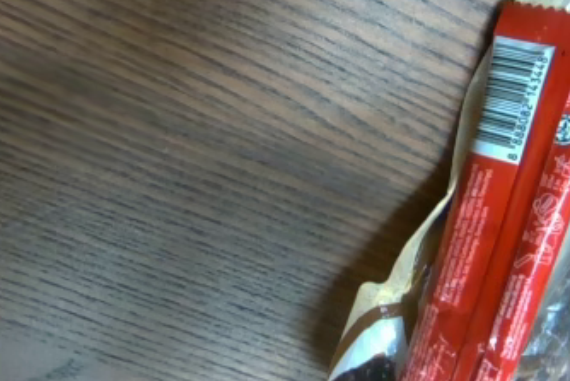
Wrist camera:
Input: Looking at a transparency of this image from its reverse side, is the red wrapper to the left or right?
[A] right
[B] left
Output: B
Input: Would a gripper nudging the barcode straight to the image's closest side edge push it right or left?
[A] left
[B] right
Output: B
